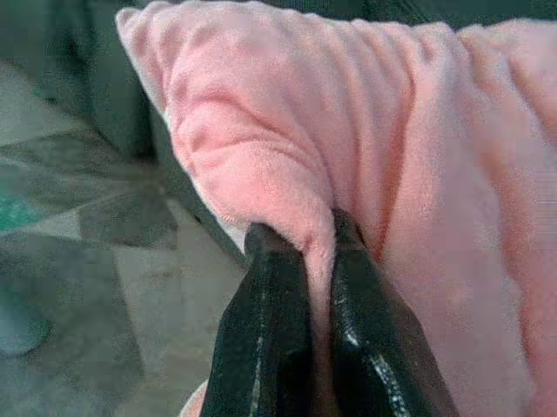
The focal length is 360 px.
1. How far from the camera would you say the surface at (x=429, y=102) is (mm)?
Roughly 114 millimeters.
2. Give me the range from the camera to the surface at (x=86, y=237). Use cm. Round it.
Roughly 89 centimeters from the viewpoint.
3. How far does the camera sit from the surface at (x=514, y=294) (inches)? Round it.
The camera is 4 inches from the surface at (x=514, y=294).
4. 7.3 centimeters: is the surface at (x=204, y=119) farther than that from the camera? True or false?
true
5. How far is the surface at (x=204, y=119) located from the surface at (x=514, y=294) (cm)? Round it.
Around 10 centimeters, point to point.
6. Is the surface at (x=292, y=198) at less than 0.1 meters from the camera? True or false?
true
